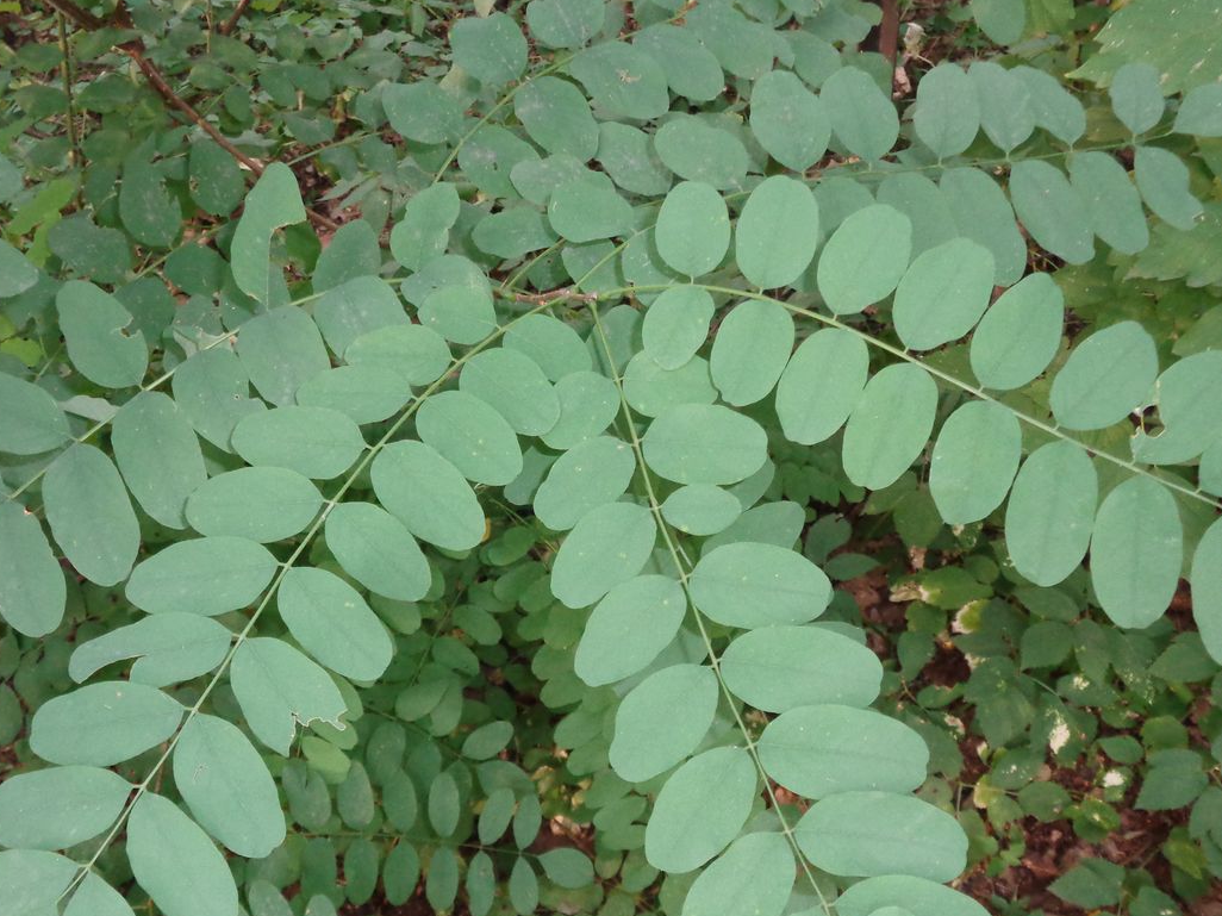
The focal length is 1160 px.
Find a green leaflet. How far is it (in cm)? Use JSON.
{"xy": [881, 837], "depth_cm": 26.8}
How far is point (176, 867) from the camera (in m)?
0.27
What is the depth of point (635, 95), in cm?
36.7
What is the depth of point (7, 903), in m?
0.27
